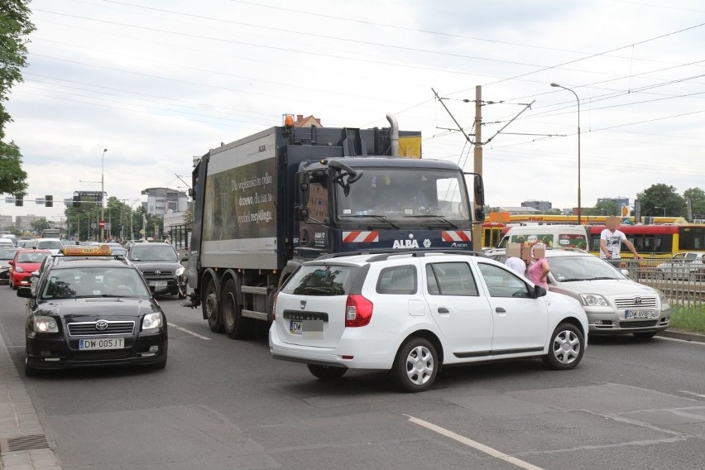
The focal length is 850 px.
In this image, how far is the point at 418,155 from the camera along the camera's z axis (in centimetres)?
1416

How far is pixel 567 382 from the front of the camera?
32.8ft

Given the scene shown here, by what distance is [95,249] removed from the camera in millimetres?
13531

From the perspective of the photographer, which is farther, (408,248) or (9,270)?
(9,270)

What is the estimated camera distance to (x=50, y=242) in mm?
49375

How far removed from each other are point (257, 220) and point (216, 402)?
5.71m

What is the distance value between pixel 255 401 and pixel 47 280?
4.30 metres

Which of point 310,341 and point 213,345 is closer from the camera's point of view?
point 310,341

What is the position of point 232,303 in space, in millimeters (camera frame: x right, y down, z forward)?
(-2197, 1254, 15680)

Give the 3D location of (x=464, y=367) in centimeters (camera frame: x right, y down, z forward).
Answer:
(147, 174, 1119)

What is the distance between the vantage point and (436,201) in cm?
1232

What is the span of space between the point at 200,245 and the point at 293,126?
16.6 feet

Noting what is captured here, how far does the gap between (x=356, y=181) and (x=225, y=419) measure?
4.72 m

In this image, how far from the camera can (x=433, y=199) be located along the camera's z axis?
40.4 ft

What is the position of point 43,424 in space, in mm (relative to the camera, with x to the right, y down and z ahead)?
(-2900, 1782, 8008)

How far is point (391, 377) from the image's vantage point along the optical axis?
9336 mm

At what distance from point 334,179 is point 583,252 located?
235 inches

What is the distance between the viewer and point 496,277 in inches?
406

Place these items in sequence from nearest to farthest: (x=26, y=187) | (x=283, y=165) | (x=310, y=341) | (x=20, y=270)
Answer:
1. (x=310, y=341)
2. (x=283, y=165)
3. (x=20, y=270)
4. (x=26, y=187)

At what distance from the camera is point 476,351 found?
9836mm

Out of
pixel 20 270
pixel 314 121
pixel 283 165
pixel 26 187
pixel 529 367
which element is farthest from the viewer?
pixel 26 187

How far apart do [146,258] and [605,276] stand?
1600cm
